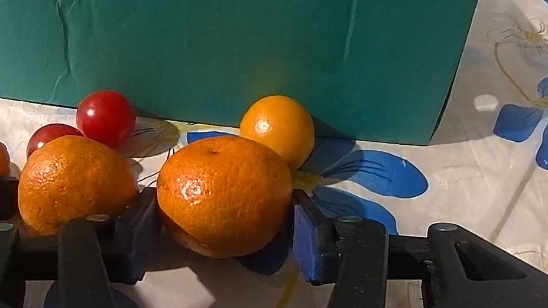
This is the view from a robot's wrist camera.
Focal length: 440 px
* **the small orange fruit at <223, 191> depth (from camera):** 12.1 centimeters
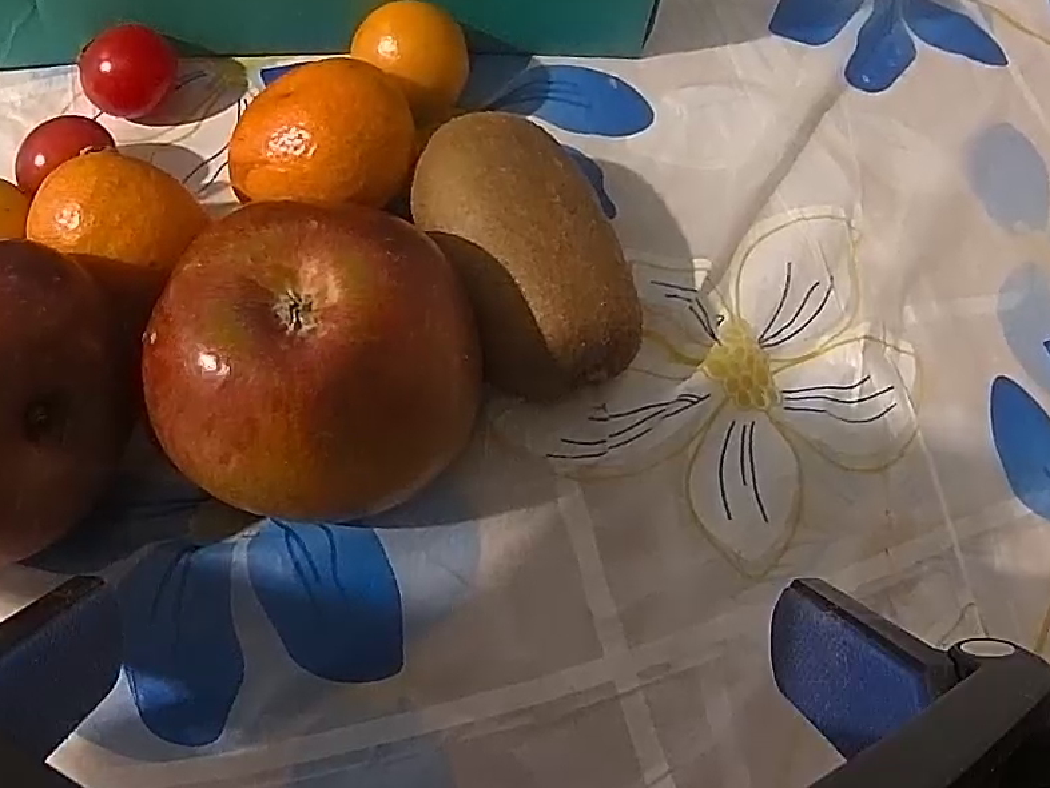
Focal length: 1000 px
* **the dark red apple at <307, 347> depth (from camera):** 17.4 centimeters
